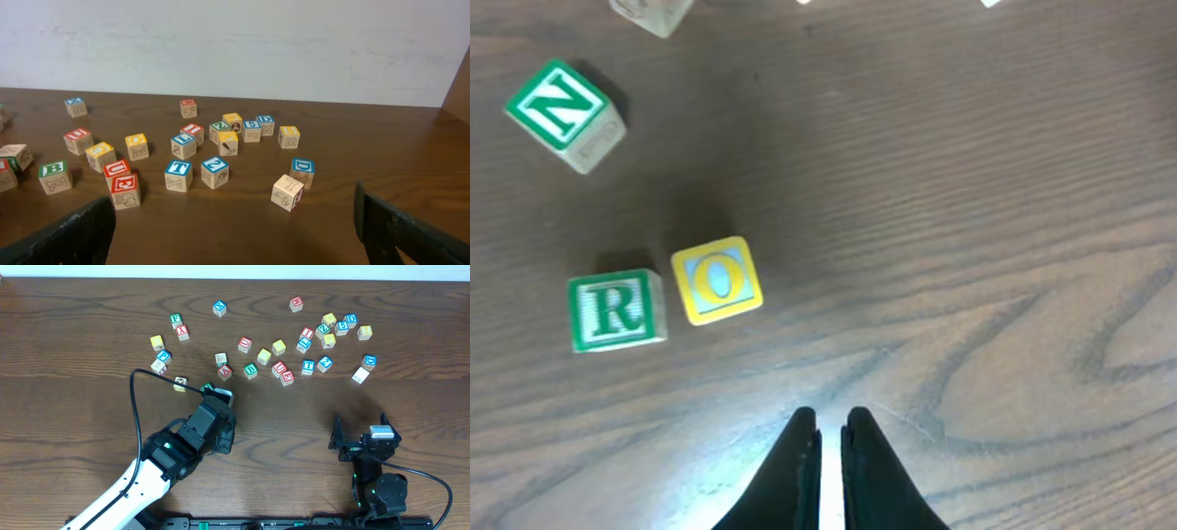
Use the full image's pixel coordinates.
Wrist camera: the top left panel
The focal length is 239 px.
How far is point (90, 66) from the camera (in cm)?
58.5
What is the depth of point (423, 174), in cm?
39.3
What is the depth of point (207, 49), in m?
0.566
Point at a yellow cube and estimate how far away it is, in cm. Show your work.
Location: (99, 156)
Edges: (89, 163), (114, 152)
Size in the image = √((114 - 89)² + (163 - 152)²) = 27 px
True size ≈ 4.2 cm
Depth = focal length × true size / size in the image = 239 × 4.2 / 27 = 37.2 cm
